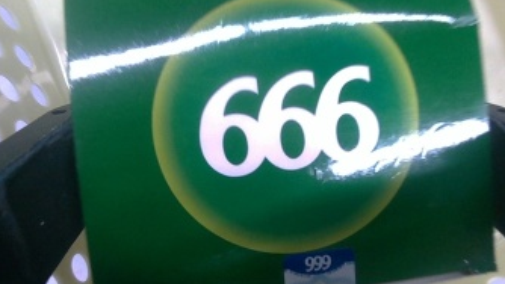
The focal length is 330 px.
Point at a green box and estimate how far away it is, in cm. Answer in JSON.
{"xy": [277, 74], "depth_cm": 6.3}
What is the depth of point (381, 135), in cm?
6.5
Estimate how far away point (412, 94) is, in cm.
6.6
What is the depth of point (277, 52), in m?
0.063
